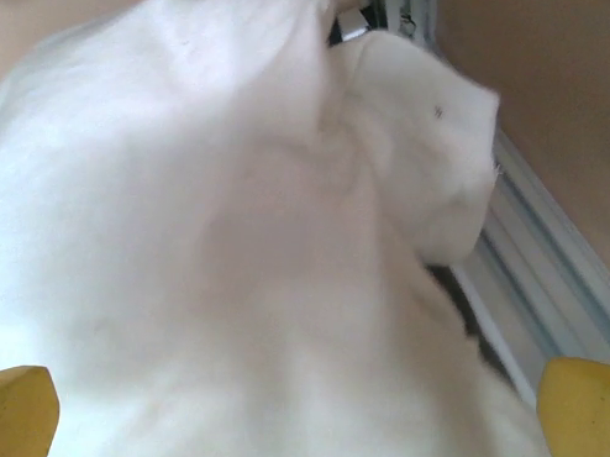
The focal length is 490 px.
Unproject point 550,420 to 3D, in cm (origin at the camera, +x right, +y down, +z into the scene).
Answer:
(4.5, 3.5, 9.3)

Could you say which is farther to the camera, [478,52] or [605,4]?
[478,52]

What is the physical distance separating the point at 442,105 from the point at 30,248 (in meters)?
0.137

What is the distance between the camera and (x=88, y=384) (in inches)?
5.56

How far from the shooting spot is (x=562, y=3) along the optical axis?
199mm

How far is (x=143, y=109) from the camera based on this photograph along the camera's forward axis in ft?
0.529

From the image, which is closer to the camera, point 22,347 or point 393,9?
point 22,347

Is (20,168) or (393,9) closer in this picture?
(20,168)

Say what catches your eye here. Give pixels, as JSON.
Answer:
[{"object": "white t-shirt", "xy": [210, 253]}]

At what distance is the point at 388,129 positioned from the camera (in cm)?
16.0

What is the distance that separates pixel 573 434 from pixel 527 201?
0.187 m

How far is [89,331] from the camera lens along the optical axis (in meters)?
0.145

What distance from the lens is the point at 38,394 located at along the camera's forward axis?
0.288 ft

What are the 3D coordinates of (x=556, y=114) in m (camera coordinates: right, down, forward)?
(0.118, -0.054, 0.231)

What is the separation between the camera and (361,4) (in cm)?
35.3

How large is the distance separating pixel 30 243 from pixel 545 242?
0.225 metres

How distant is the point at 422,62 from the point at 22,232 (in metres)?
0.137

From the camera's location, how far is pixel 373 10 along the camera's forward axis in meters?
0.353
